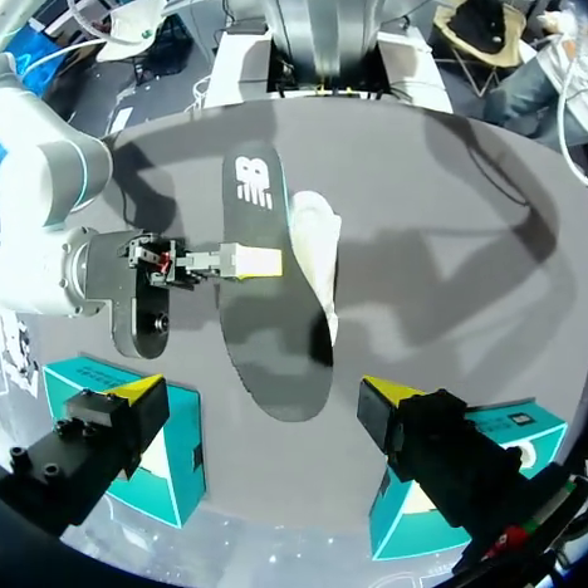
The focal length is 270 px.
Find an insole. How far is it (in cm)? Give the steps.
Pixel: (277, 336)
Edge pixels: (219, 298), (303, 273)
Apparent size = sqrt((303 - 219)^2 + (298 - 273)^2) = 88 px
Physical size ≈ 7.4 cm
Distance = focal length * physical size / apparent size = 270 * 7.4 / 88 = 22.7 cm
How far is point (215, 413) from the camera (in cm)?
48.1
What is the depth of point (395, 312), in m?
0.420
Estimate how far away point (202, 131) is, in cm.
49.1
